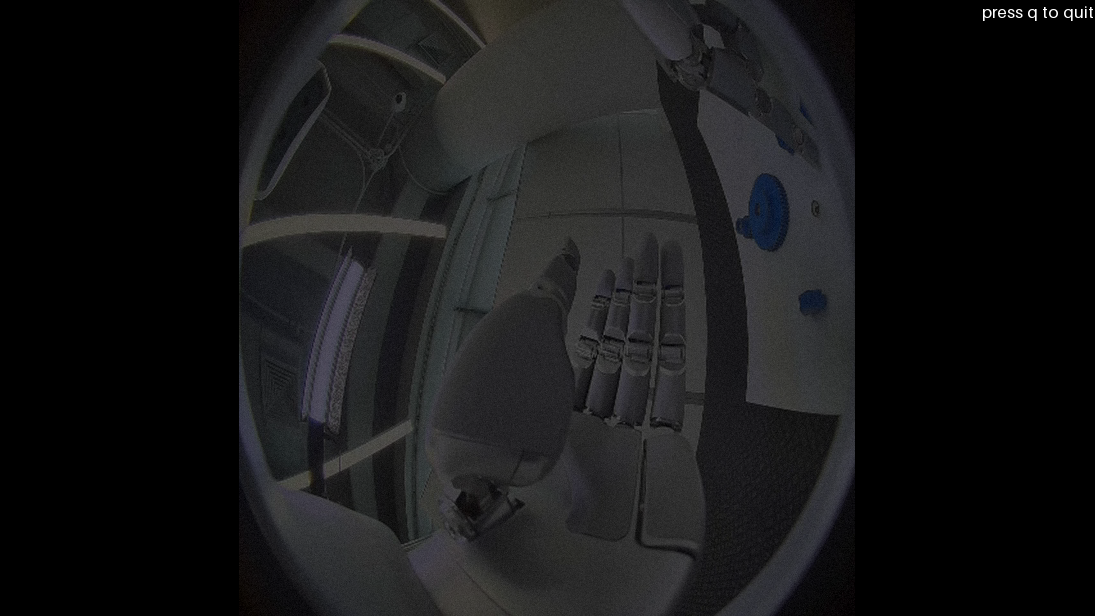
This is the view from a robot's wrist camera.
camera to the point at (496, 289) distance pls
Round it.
1.3m
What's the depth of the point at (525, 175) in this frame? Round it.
1.4m
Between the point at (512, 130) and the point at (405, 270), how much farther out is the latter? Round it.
0.3m
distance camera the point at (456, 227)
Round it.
1.4m
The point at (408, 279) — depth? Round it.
1.4m
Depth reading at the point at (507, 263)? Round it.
1.3m
